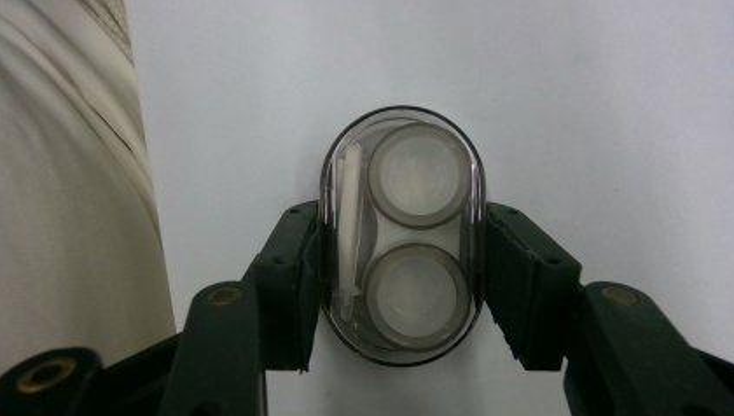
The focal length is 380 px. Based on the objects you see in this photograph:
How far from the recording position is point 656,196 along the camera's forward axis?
0.109 metres

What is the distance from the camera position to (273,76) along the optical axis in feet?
0.370

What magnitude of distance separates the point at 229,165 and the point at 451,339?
0.259 ft

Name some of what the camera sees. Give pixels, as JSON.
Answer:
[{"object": "clear oval plastic case", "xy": [401, 235]}]

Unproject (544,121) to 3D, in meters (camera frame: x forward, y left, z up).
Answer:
(0.110, -0.052, 0.025)

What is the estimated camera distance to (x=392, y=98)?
0.112m

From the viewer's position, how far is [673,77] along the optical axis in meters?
0.109

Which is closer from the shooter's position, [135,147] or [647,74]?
[647,74]

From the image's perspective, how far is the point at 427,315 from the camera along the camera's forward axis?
0.311 ft

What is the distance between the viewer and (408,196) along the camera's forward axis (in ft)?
0.314

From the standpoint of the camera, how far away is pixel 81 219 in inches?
5.76

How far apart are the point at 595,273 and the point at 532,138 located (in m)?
0.043

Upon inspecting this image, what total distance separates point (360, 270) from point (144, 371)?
1.83 inches

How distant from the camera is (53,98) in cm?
16.5

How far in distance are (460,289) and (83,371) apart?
7.3 cm

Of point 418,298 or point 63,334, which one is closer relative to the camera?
point 418,298

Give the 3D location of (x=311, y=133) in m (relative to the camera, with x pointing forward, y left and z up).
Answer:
(0.112, 0.016, 0.022)

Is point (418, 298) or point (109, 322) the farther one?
point (109, 322)
